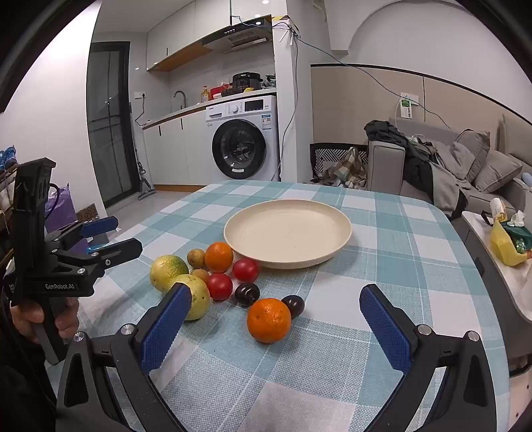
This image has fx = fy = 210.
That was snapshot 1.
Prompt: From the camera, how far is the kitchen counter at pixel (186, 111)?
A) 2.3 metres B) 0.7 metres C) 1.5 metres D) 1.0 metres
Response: C) 1.5 metres

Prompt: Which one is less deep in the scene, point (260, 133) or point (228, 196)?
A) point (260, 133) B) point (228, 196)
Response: B) point (228, 196)

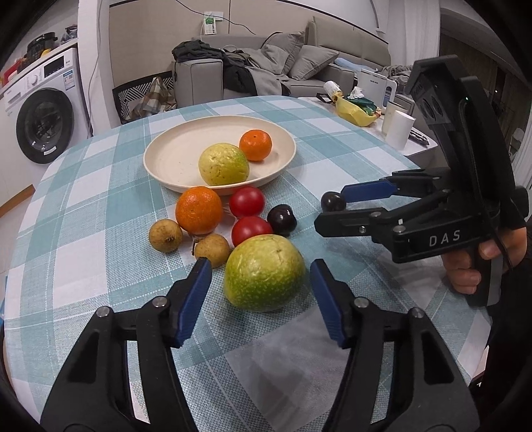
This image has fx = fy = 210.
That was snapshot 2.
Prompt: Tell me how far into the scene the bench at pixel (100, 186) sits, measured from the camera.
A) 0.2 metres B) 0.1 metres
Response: A) 0.2 metres

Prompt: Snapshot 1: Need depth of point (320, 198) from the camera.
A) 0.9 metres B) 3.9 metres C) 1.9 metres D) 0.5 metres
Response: D) 0.5 metres

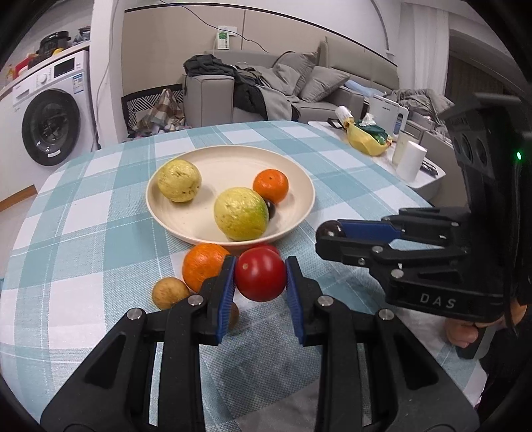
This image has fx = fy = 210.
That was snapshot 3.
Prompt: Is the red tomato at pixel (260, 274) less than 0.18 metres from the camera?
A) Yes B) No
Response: A) Yes

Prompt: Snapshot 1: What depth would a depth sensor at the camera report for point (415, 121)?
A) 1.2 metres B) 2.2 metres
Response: A) 1.2 metres

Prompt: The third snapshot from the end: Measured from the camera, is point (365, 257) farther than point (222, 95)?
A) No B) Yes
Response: A) No

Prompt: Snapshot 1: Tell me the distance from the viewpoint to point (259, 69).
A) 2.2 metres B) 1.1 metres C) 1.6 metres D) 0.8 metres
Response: C) 1.6 metres

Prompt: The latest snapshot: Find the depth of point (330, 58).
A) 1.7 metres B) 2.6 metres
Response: A) 1.7 metres

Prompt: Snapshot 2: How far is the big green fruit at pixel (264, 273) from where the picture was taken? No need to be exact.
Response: 0.1 metres

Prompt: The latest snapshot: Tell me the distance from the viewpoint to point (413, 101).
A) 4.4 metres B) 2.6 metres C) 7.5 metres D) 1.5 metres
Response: D) 1.5 metres

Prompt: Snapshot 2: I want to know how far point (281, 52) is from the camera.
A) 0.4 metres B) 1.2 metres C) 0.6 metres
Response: B) 1.2 metres

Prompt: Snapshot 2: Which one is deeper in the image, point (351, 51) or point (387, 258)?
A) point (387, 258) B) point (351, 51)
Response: B) point (351, 51)

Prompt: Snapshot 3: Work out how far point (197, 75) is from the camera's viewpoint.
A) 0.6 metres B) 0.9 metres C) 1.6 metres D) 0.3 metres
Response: B) 0.9 metres

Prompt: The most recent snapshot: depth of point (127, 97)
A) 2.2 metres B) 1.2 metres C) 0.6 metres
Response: B) 1.2 metres

